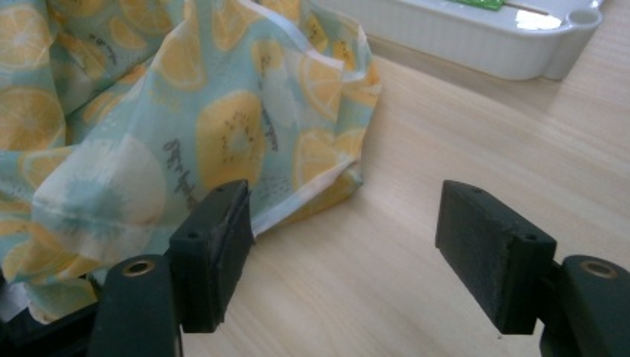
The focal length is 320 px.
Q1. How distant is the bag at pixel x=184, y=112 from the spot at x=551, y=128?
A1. 0.192 metres

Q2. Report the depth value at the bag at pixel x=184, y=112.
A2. 0.148 metres

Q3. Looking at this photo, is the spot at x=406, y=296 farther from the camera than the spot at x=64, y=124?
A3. no

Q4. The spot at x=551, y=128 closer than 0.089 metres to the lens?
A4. no

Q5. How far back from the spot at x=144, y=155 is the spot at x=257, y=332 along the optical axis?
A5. 0.028 metres

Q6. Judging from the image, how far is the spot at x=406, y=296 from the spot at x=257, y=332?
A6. 0.077 metres

